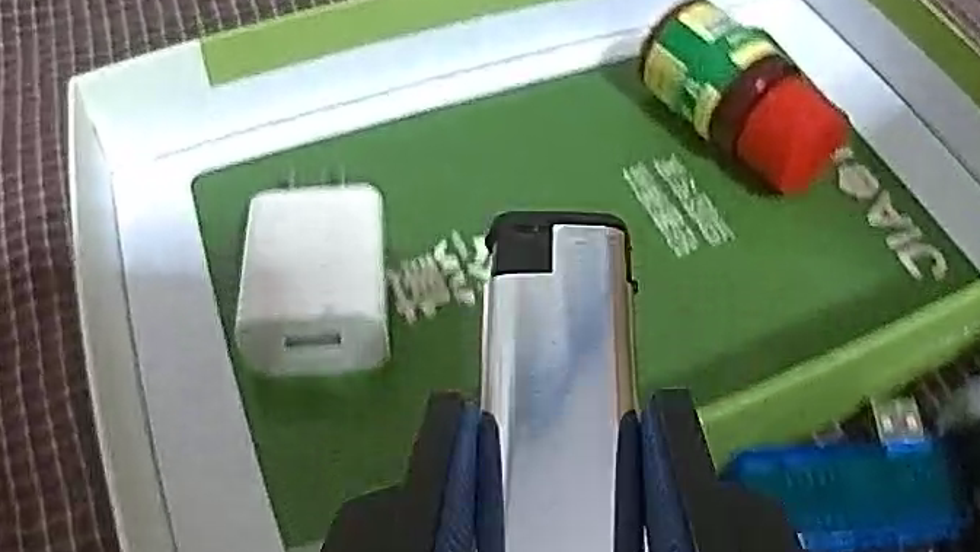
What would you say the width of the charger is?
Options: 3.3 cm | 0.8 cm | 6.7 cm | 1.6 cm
3.3 cm
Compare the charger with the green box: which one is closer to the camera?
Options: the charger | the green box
the charger
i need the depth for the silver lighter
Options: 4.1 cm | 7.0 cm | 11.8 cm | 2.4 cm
11.8 cm
